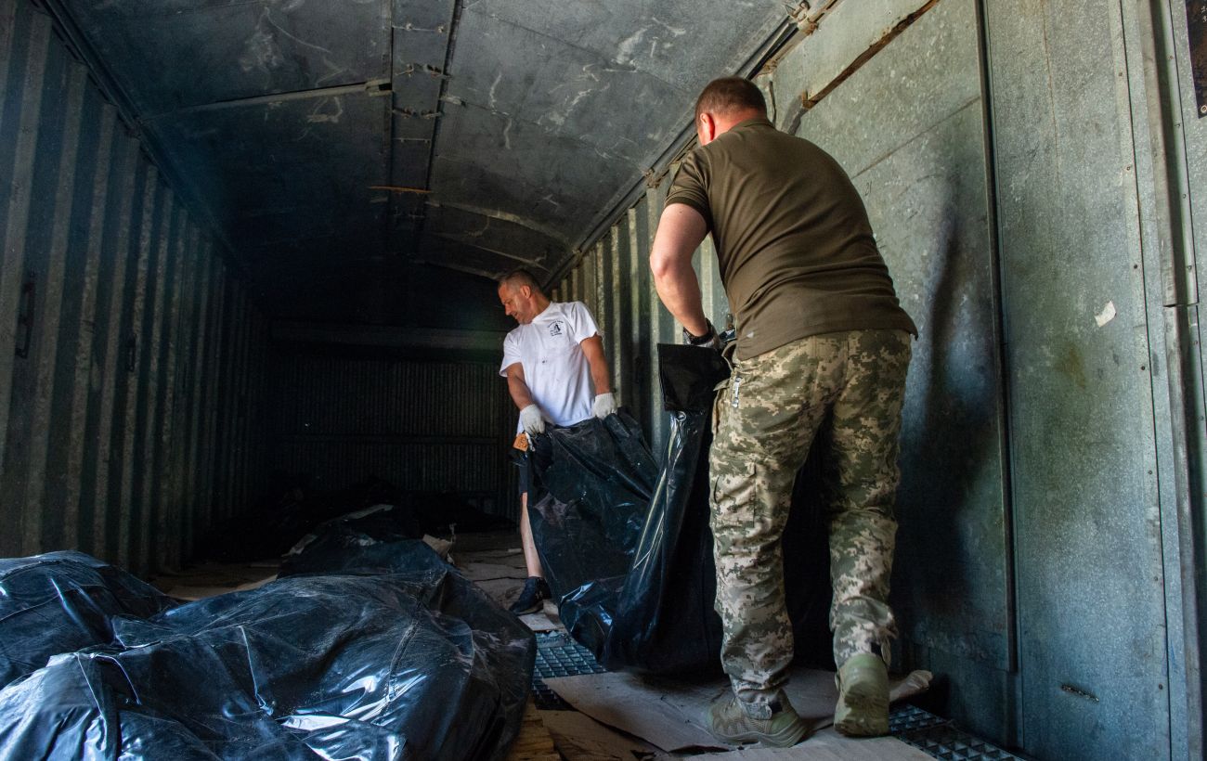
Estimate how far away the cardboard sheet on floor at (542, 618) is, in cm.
309.4
